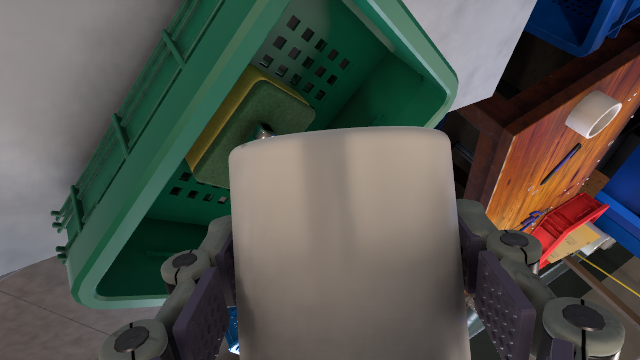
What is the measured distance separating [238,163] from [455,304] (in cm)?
7.6

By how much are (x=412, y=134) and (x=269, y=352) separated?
0.235 feet

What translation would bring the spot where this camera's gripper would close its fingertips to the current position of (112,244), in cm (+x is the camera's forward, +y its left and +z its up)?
(7.7, 12.9, -1.2)

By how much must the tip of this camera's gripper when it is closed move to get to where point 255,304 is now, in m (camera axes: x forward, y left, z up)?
(-0.031, 0.028, -0.010)

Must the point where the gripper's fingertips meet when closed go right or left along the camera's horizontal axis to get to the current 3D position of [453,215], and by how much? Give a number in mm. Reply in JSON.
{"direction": "right", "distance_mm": 31}

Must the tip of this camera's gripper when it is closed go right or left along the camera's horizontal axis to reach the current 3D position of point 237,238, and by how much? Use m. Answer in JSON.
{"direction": "left", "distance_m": 0.035}

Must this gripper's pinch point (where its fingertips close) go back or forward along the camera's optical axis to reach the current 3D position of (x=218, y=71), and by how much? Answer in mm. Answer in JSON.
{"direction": "forward", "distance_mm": 40}

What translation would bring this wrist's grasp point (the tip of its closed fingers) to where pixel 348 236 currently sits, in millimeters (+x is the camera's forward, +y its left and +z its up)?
(-43, 2, 11)

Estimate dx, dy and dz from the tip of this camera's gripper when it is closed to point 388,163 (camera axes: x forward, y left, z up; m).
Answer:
(-0.041, -0.008, 0.030)

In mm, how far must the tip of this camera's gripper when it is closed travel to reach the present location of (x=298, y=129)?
184

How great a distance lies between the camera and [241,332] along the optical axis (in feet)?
0.381

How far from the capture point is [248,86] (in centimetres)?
26.6

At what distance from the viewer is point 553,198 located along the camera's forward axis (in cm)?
120.5

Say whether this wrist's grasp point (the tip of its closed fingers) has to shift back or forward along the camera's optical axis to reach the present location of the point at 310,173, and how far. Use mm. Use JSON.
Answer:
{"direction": "back", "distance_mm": 42}

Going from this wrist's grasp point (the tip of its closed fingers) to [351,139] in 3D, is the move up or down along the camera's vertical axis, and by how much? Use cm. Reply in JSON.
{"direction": "up", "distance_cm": 3.6}

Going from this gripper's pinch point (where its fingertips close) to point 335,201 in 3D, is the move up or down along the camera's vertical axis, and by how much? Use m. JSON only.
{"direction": "up", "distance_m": 0.020}

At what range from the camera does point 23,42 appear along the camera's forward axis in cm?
21.3

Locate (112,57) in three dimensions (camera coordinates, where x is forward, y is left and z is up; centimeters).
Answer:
(24.2, 13.5, 8.0)

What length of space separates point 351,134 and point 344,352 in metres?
0.056

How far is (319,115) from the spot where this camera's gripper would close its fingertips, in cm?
23.5
